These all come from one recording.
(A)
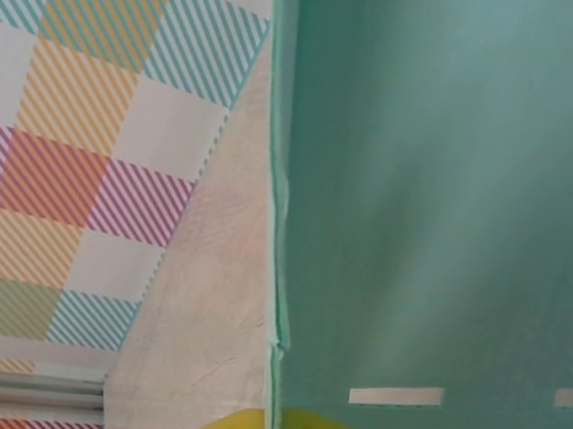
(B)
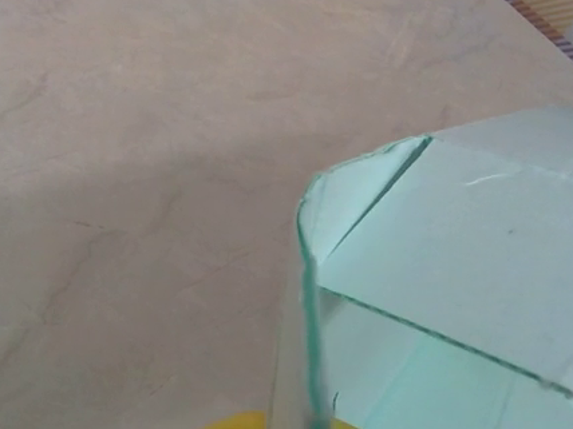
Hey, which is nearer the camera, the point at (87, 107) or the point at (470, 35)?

the point at (87, 107)

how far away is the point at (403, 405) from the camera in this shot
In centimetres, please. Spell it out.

twenty-eight centimetres

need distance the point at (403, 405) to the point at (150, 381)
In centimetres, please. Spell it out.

fourteen centimetres

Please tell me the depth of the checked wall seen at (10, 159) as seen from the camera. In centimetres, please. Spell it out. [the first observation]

forty-eight centimetres

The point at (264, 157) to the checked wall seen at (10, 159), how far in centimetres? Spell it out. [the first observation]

twenty-six centimetres

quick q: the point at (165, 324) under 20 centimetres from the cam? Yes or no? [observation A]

no

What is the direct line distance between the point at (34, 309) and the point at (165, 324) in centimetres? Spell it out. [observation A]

nineteen centimetres

